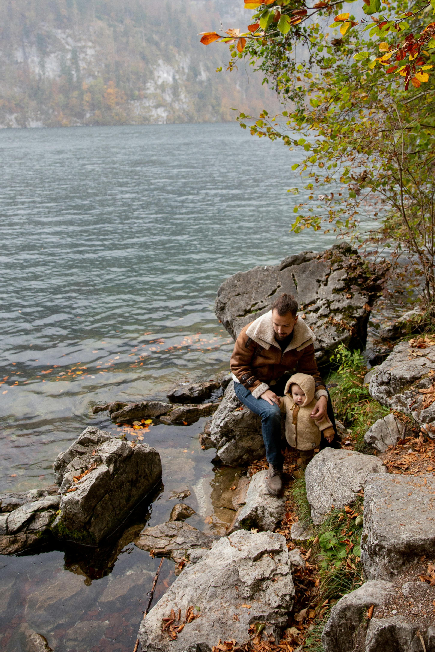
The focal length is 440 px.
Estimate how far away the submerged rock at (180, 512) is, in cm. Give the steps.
Opposite edges: (168, 520), (193, 509)
True size: about 36.6 cm
Size in pixels = sqrt((193 - 168)^2 + (520 - 509)^2) = 27 px
Distance from the camera = focal length * true size / size in pixels = 440 * 36.6 / 27 = 596.4 cm
